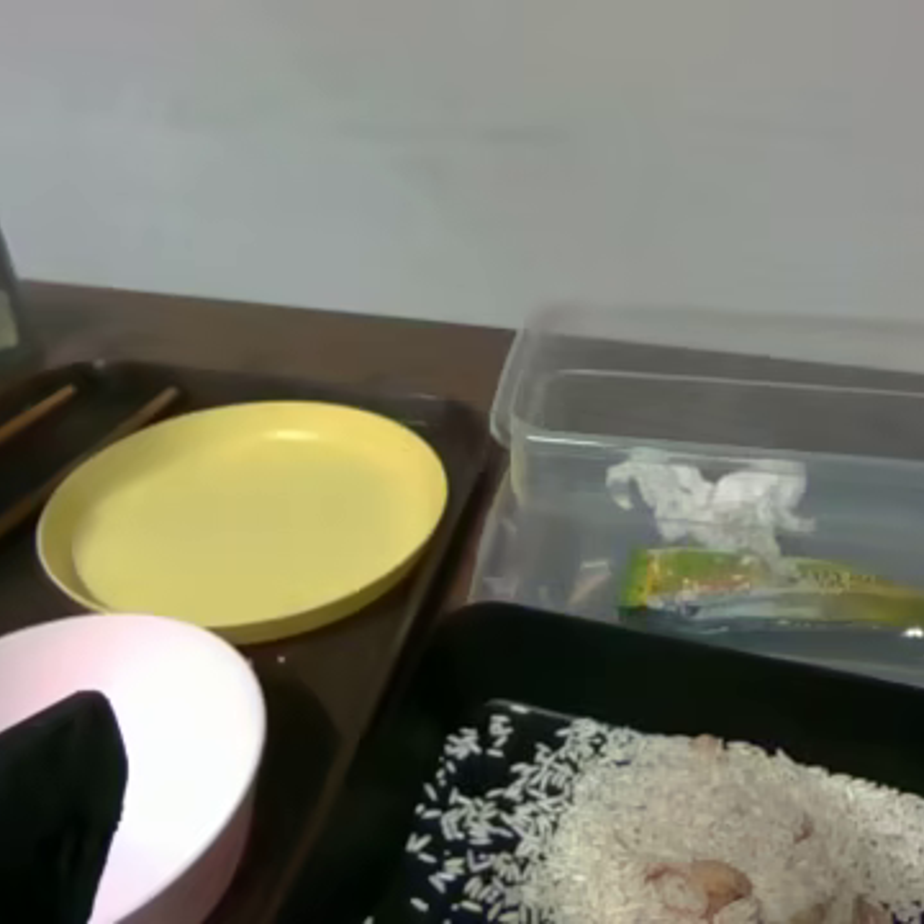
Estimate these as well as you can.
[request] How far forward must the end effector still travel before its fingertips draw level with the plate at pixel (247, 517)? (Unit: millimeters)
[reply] 285
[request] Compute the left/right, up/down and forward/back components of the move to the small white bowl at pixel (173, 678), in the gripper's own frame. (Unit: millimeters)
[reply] 113 to the left, then 106 down, then 144 forward
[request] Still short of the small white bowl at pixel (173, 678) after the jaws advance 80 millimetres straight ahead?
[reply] Yes.
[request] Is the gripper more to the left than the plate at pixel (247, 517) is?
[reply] No.
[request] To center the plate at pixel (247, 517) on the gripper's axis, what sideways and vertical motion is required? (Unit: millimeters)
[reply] 133 to the left, then 123 down
